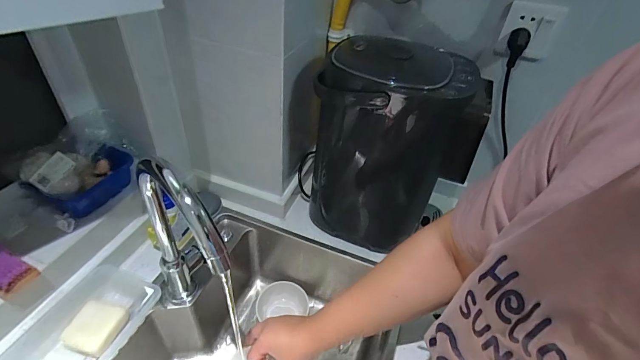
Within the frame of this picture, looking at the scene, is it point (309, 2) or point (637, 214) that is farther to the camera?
point (309, 2)

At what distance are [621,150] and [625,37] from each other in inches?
20.35

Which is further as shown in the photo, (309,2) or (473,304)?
(309,2)

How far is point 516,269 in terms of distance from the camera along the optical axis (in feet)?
0.747

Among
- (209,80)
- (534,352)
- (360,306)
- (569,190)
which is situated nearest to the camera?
(534,352)

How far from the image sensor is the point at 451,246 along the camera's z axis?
424mm

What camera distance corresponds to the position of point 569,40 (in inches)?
22.57

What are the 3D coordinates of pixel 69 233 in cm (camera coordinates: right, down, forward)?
(-40.4, 8.6, 54.6)

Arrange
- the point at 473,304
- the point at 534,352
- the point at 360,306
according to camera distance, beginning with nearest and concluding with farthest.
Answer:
1. the point at 534,352
2. the point at 473,304
3. the point at 360,306

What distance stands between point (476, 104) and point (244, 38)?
36.9 centimetres

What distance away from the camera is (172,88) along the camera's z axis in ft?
2.148

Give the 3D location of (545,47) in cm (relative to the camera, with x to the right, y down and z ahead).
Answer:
(39.2, -23.0, 58.9)

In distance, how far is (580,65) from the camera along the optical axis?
1.921 ft

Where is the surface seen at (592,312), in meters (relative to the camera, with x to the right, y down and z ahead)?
(0.144, 0.070, 0.179)

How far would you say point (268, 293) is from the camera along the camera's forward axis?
0.792m

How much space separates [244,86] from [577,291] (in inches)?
22.62

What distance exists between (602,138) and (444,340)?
18.7cm

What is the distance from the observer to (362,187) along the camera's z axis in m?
0.822

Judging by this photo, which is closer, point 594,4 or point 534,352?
point 534,352

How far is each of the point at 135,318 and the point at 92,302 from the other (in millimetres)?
87

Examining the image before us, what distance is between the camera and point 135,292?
587 mm

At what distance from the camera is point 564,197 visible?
0.228 meters

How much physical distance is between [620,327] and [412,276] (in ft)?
0.882
